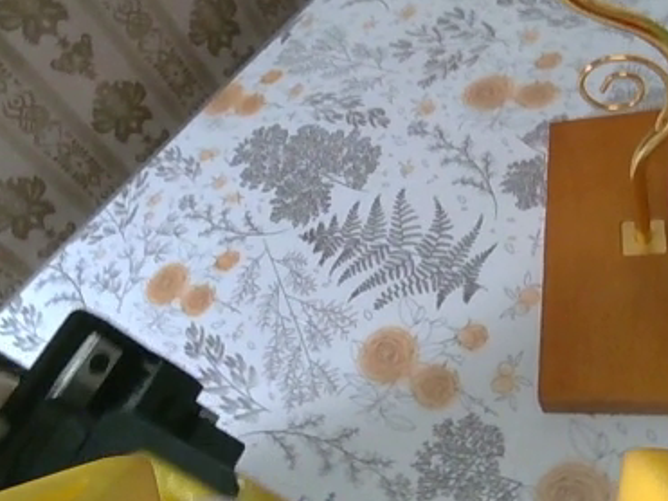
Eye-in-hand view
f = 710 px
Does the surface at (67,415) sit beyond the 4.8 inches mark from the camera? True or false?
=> True
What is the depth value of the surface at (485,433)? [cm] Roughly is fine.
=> About 41 centimeters
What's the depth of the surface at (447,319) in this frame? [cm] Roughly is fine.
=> About 46 centimeters
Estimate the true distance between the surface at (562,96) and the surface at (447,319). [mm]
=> About 205 millimeters
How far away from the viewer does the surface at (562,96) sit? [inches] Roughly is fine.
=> About 21 inches
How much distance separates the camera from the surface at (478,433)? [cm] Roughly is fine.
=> About 41 centimeters
